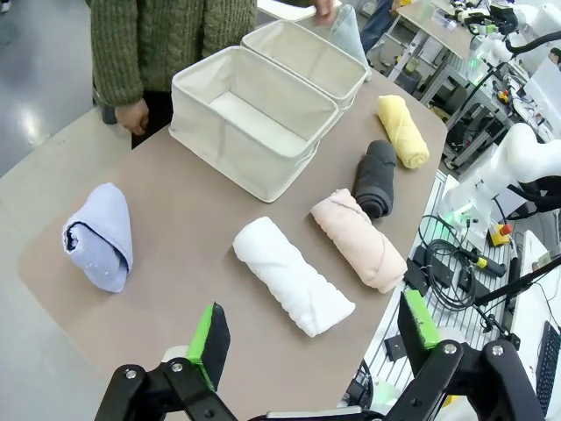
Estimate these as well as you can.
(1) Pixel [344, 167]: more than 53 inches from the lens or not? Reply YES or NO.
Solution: NO
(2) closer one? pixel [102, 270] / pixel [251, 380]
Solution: Pixel [102, 270], I think.
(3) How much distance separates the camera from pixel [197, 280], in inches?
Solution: Around 20.0 inches.
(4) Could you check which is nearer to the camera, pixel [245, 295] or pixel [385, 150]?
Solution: Looks like pixel [245, 295].
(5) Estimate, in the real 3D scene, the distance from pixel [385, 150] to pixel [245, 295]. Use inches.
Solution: Roughly 17.8 inches in a straight line.
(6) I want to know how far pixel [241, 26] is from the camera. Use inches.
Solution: 26.0 inches from the camera.
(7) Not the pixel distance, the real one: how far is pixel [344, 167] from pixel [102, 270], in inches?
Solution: Somewhere around 22.2 inches.
